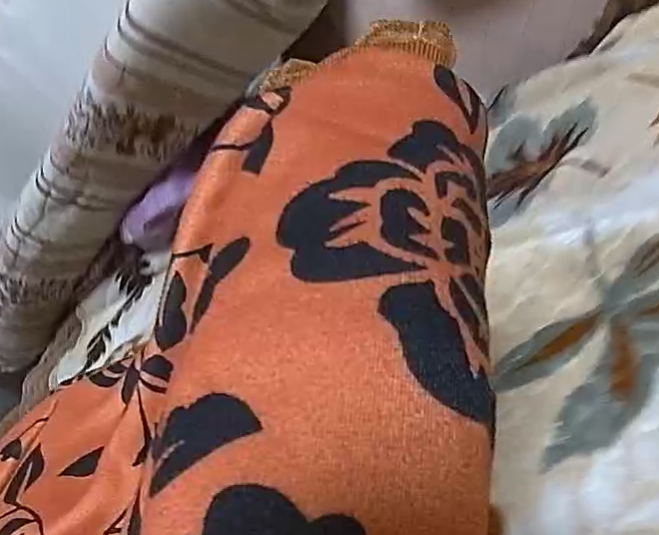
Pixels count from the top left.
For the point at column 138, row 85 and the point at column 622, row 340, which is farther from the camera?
the point at column 138, row 85
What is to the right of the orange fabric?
cream fabric with a leaf print
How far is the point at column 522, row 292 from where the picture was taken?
335 millimetres
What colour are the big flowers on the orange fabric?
black
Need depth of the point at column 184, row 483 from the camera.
83 millimetres
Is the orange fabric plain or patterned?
patterned
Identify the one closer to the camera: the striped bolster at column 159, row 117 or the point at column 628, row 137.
the point at column 628, row 137
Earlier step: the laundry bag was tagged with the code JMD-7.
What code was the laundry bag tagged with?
The laundry bag was tagged JMD-7.
